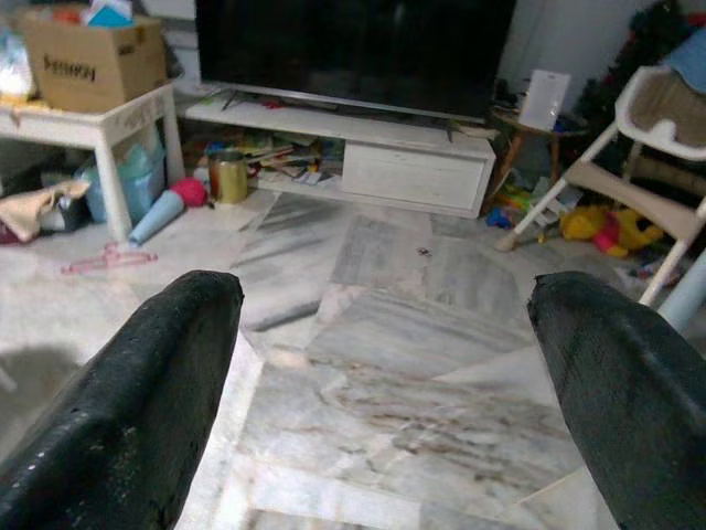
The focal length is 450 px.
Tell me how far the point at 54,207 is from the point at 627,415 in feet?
5.263

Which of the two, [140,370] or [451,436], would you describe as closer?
[140,370]

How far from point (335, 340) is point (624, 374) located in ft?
3.630

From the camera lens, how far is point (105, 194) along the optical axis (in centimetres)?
134.9

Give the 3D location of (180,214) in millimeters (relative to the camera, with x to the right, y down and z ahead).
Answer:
(-609, -161, 1593)

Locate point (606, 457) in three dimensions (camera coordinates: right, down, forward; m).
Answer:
(0.044, 0.034, 0.077)

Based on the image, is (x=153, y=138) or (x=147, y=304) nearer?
(x=147, y=304)

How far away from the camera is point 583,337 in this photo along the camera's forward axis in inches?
3.16

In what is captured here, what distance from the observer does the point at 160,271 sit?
4.359 feet

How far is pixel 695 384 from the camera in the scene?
6.1 cm

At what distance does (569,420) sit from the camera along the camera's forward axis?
0.292ft

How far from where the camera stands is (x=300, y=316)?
1.219 m

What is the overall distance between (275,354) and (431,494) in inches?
18.58

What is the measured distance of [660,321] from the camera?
0.235 feet

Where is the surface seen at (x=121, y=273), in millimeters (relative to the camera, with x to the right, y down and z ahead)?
(-669, 39, 1303)

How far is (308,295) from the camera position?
1.296m

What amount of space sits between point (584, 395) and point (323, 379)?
1007 mm

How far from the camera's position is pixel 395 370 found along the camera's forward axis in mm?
1090

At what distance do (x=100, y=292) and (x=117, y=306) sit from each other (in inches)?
3.31

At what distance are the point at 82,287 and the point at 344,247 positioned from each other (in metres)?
0.783

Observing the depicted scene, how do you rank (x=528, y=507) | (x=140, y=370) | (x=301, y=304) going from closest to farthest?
(x=140, y=370)
(x=528, y=507)
(x=301, y=304)

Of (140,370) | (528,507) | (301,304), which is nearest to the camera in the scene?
(140,370)
